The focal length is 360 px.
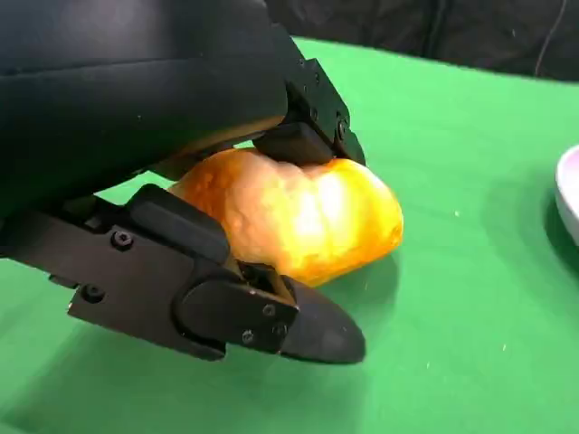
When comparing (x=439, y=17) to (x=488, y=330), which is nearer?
(x=488, y=330)

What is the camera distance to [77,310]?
0.074 meters

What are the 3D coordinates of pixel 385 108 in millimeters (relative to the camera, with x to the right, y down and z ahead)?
(88, -106, 342)

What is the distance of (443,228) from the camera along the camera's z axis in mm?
209

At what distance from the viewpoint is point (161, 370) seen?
138mm

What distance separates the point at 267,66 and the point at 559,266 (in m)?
0.191

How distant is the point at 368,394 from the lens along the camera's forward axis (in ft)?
0.436

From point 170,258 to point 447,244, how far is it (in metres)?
0.164

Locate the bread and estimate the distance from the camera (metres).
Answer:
[298,218], 0.127 metres

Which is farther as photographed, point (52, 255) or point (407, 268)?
point (407, 268)

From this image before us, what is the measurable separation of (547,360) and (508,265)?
5.5cm

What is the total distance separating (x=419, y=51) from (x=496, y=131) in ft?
2.413

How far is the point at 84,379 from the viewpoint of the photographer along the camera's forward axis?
0.133 m

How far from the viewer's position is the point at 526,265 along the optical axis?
188 millimetres

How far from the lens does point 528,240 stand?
0.203 m

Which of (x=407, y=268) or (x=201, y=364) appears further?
(x=407, y=268)

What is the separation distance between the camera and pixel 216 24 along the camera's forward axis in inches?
2.89

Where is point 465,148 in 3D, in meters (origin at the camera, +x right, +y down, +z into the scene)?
(0.138, -0.057, 0.287)
